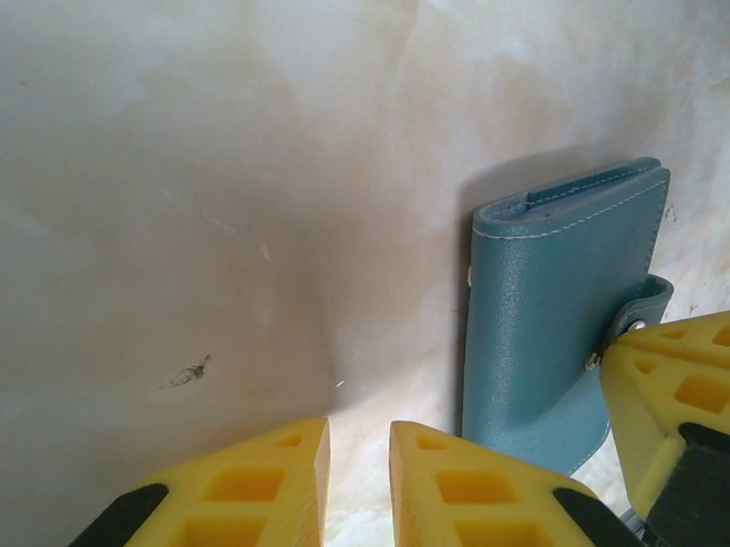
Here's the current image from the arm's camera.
Prompt: The spot at (396,316) — depth? Use centimeters.
Response: around 10.1 cm

Prompt: Quick one: depth of the spot at (576,57)? Use centimeters.
Response: around 10.7 cm

Prompt: Compare the depth of the spot at (463,466) and the spot at (668,340). Which is farther?
Response: the spot at (668,340)

Prompt: Q: distance between the spot at (463,466) and the spot at (668,340)? Use centimeters.
Response: around 8.3 cm

Prompt: Depth reading at the spot at (285,267)? Use centimeters.
Response: around 8.1 cm

Prompt: How far back from the lens is the spot at (241,81)? Use centimeters.
Response: around 6.6 cm

Prompt: How far away from the viewer does the spot at (684,503) sit? Use centimeters.
Response: around 9.8 cm

